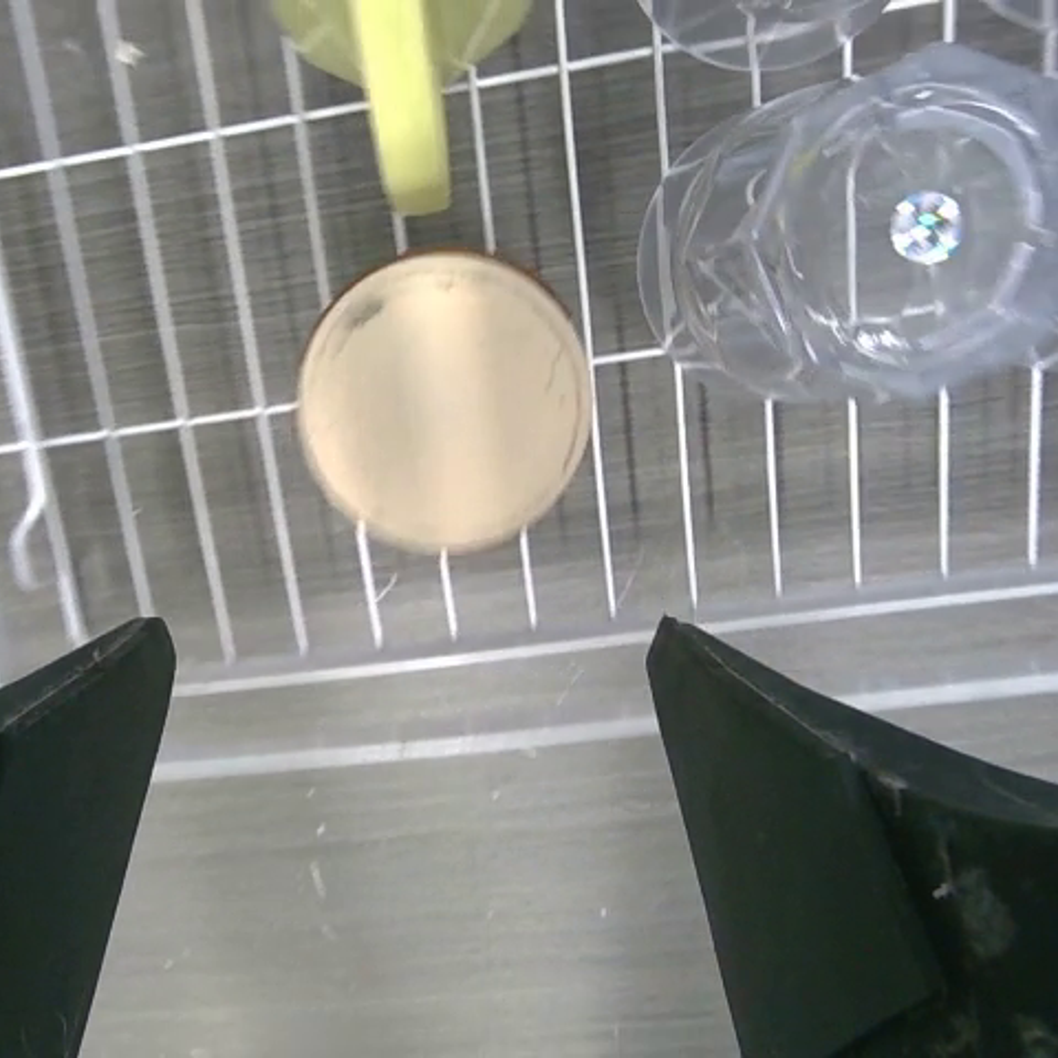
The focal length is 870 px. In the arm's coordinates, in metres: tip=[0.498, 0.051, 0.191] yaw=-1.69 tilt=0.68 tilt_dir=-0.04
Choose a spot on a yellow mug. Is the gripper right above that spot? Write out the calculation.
Yellow mug: at (389, 34)
Spot straight below the gripper: (448, 491)
Gap right in the image ≈ -0.007 m
Gap up in the image ≈ 0.114 m
Image right, in the arm's axes = (cos(yaw), sin(yaw)) = (cos(-1.69), sin(-1.69)) = (-0.119, -0.993)
Image up, in the arm's axes = (-sin(yaw), cos(yaw)) = (0.993, -0.119)
Move = gap right × image right + gap up × image up = -0.007 × (-0.119, -0.993) + 0.114 × (0.993, -0.119) = (0.114, -0.007) m
Target = tip + move = (0.498, 0.051) + (0.114, -0.007) = (0.612, 0.044) m
Distance to move = √(0.114² + (-0.007)²) = 0.114 m
Lined up (within 0.02 m)? 0.114 ≥ 0.02, so no
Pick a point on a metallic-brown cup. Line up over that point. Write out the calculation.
Metallic-brown cup: at (441, 402)
Spot straight below the gripper: (448, 491)
Gap right in the image ≈ 0.004 m
Gap up in the image ≈ 0.039 m
Image right, in the arm's axes = (cos(yaw), sin(yaw)) = (cos(-1.69), sin(-1.69)) = (-0.119, -0.993)
Image up, in the arm's axes = (-sin(yaw), cos(yaw)) = (0.993, -0.119)
Move = gap right × image right + gap up × image up = 0.004 × (-0.119, -0.993) + 0.039 × (0.993, -0.119) = (0.038, -0.009) m
Target = tip + move = (0.498, 0.051) + (0.038, -0.009) = (0.536, 0.042) m
Distance to move = √(0.038² + (-0.009)²) = 0.039 m
Lined up before moving (within 0.02 m)? 0.039 ≥ 0.02, so no
